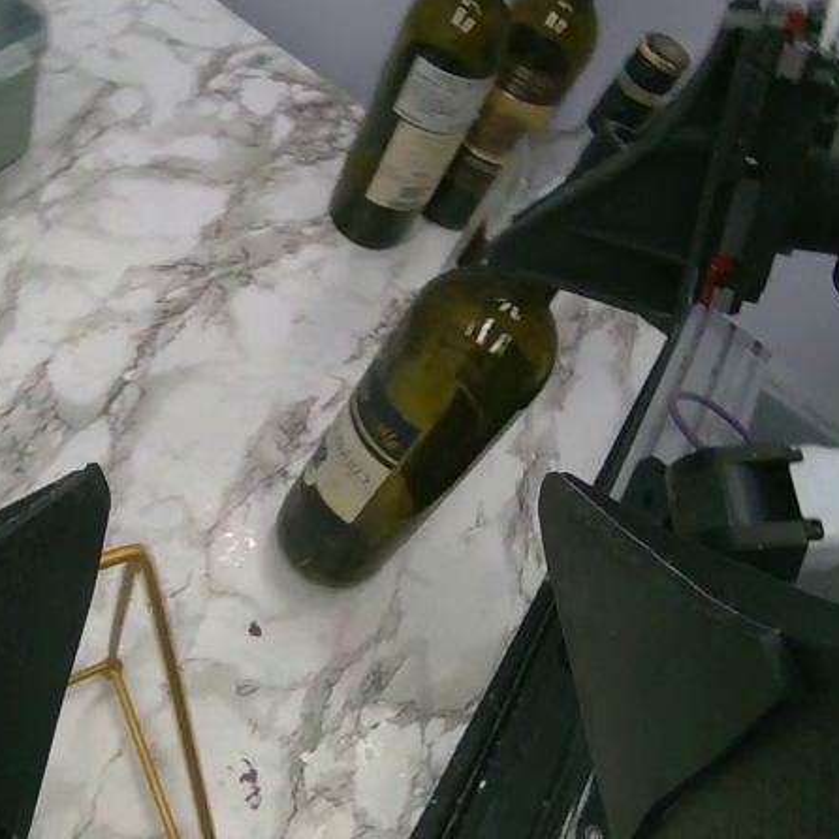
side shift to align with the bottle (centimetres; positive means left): -3.5
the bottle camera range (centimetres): 33.9
